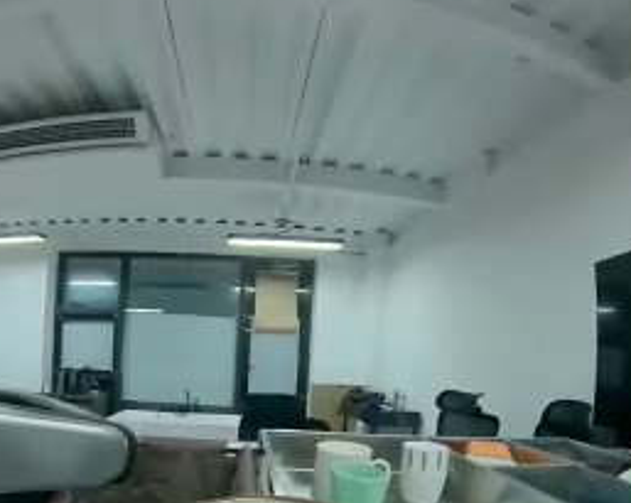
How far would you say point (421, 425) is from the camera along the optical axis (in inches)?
122.82

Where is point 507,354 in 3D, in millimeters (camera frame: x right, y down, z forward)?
(1268, 597, 2281)

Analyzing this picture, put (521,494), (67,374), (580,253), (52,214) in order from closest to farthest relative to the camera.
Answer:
(521,494), (580,253), (67,374), (52,214)

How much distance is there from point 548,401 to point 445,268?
1571 millimetres

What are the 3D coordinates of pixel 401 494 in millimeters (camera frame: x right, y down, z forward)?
(153, 380, 510)

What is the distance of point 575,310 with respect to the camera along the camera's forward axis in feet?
6.039

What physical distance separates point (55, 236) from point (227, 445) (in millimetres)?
4990

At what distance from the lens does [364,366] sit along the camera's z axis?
440.5cm

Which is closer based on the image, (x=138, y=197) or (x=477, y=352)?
(x=477, y=352)

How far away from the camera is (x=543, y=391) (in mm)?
1897

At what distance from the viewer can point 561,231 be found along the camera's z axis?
206.5 cm

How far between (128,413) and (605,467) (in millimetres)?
4232

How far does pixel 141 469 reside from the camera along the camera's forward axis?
0.547m

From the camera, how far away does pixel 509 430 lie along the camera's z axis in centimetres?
204.7

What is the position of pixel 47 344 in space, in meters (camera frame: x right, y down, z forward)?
(-3.407, 0.972, 3.951)

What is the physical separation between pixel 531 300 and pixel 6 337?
18.255 feet

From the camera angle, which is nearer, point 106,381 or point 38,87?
point 38,87

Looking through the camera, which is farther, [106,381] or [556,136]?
[106,381]

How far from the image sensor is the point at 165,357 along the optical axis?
4350mm

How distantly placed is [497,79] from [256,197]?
243.3 centimetres

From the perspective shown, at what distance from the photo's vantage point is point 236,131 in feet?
9.429

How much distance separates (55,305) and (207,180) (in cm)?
297.0

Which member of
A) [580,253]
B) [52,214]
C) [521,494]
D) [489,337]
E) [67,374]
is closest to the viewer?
[521,494]
